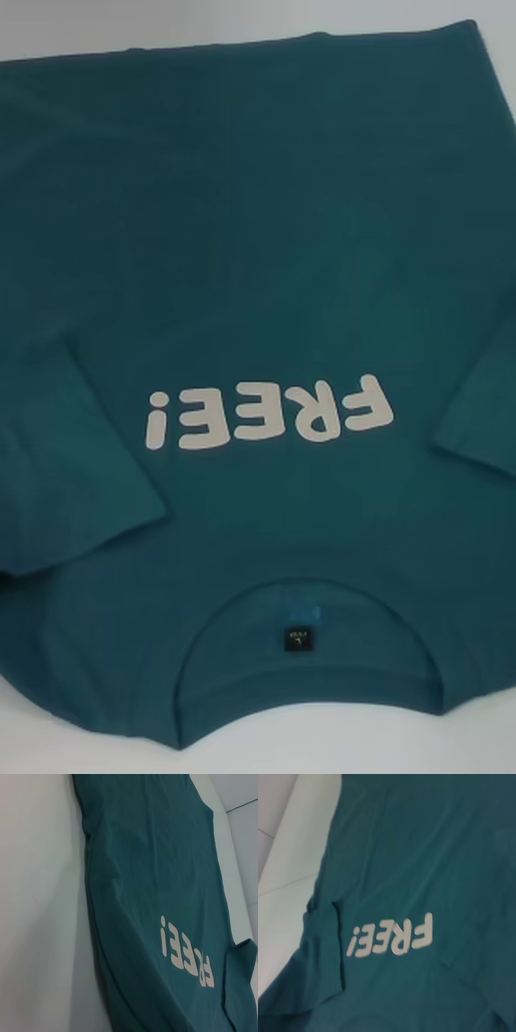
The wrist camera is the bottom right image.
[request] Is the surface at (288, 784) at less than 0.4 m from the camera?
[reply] No
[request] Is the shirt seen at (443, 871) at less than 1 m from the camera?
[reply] Yes
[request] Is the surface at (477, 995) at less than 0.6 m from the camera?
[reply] Yes
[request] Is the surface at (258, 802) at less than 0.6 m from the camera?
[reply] No
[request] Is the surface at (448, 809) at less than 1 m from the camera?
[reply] Yes
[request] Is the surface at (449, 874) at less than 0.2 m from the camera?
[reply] No
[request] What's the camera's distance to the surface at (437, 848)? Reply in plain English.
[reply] The camera sees the surface at (437, 848) at a depth of 0.478 m.
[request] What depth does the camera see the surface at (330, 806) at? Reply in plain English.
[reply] The camera is separated from the surface at (330, 806) by 0.826 m.
